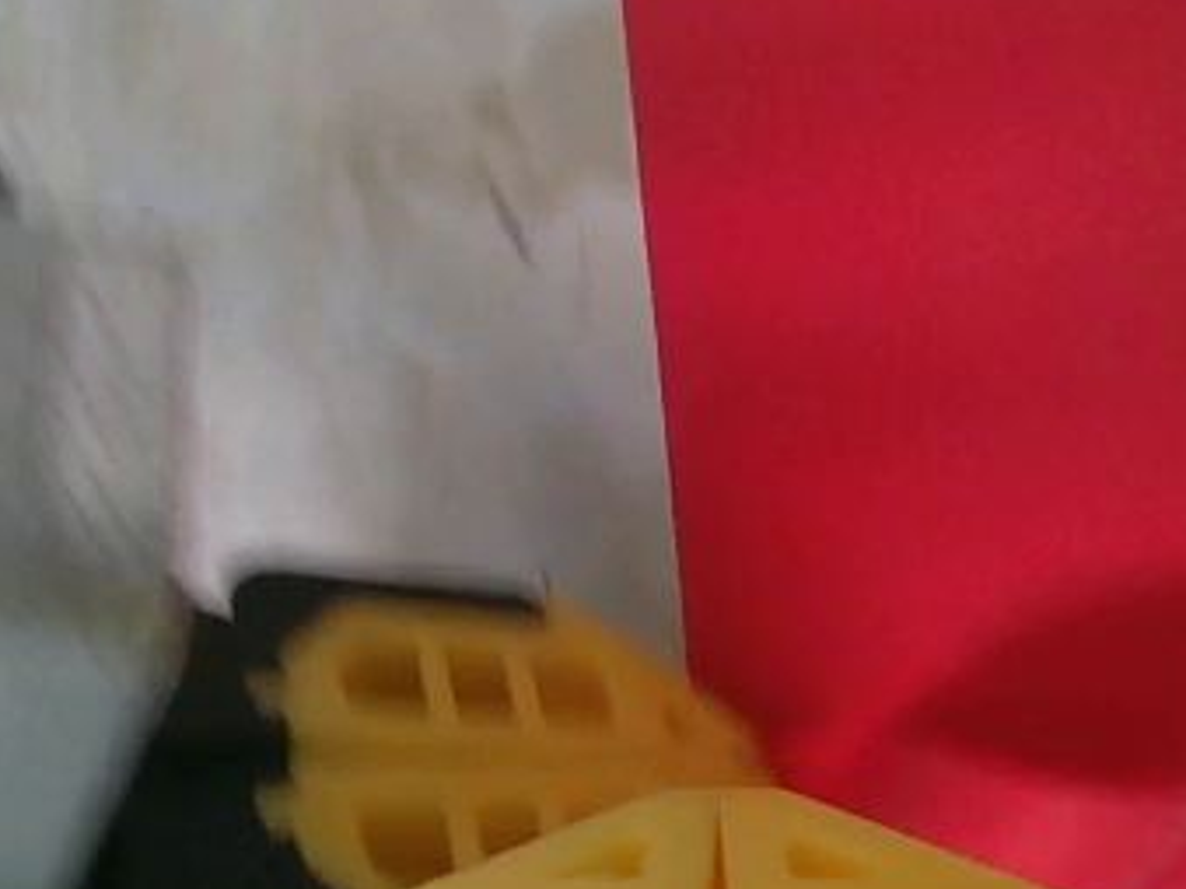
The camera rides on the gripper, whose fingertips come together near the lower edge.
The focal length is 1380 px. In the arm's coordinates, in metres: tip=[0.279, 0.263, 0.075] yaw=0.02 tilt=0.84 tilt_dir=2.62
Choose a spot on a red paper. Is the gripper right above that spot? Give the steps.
Red paper: pixel (1051, 99)
Where the gripper would land: (1148, 659)
Offset right in the picture ≈ -0.010 m
Offset up in the picture ≈ 0.057 m
Picture right, in the arm's axes = (cos(yaw), sin(yaw)) = (cos(0.02), sin(0.02)) = (1.000, 0.020)
Picture up, in the arm's axes = (-sin(yaw), cos(yaw)) = (-0.020, 1.000)
Move = offset right · picture right + offset up · picture up = -0.010 · (1.000, 0.020) + 0.057 · (-0.020, 1.000) = (-0.011, 0.057) m
New position = tip + move = (0.279, 0.263) + (-0.011, 0.057) = (0.268, 0.320) m
Distance to move = √((-0.011)² + 0.057²) = 0.058 m
Lined up (within 0.02 m)? 0.058 ≥ 0.02, so no
